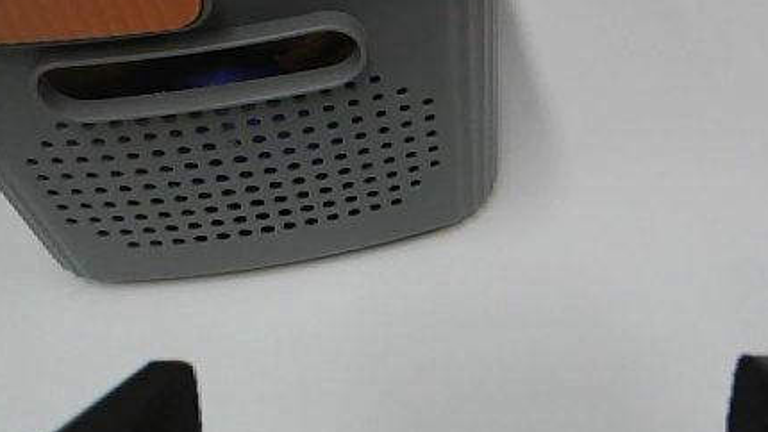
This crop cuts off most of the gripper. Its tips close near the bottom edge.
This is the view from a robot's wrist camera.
How far sideways must you move the gripper to be aligned with the orange handle?
1. 132 millimetres right
2. 132 millimetres left
2

What forward advance puts the fingertips level with the orange handle?
1. 192 millimetres
2. 412 millimetres
3. 885 millimetres
1

In the gripper frame, where vertically is the orange handle compared with the gripper's line of pointing?
1. 27 millimetres up
2. 27 millimetres down
1

